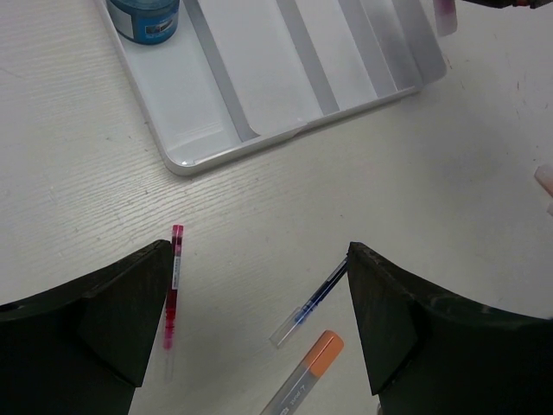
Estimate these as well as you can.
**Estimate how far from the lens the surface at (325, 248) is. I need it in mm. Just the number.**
367

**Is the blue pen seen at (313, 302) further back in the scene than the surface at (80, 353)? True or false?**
True

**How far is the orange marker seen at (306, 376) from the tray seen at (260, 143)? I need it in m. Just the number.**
0.234

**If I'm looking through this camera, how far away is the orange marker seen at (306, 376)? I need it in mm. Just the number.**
337

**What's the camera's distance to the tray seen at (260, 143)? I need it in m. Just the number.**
0.318

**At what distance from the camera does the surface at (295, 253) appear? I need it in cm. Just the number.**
35.5

